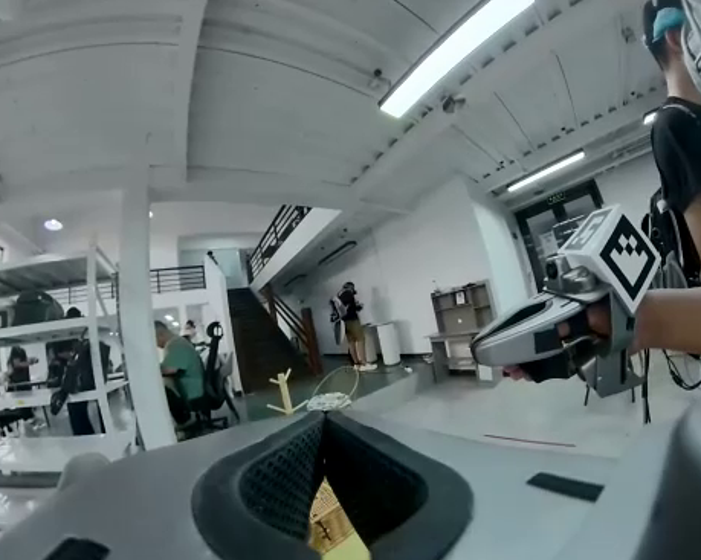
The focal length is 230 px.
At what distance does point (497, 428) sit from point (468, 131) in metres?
3.002

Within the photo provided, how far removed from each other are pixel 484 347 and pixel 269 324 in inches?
217.97

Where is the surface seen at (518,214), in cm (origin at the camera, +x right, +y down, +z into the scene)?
(366.6, -145.8, 447.6)

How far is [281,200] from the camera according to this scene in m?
2.488

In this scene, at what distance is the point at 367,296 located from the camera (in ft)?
15.088

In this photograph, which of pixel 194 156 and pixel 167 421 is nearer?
pixel 167 421

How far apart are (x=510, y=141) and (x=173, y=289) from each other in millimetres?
8544

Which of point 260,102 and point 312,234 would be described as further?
point 312,234

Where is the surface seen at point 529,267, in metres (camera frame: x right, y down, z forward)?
(3.709, -0.301, 4.249)

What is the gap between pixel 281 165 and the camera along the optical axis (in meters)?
2.267

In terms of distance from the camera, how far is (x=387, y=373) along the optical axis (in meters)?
3.284

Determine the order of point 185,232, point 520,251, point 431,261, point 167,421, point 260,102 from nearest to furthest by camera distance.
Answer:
point 167,421 → point 260,102 → point 431,261 → point 520,251 → point 185,232

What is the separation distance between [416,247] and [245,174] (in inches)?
107.00

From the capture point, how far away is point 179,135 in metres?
1.297

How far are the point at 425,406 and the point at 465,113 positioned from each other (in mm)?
3213

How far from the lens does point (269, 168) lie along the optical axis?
225.4cm

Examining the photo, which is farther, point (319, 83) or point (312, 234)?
point (312, 234)

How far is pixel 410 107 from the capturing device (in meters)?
1.411

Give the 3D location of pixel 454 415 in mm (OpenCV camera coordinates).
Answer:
(1095, 1363, 2058)

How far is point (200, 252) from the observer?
687.5 cm

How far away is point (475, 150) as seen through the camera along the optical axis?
265.2cm

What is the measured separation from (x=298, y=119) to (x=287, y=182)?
31.48 inches

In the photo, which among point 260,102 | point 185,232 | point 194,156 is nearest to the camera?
point 260,102
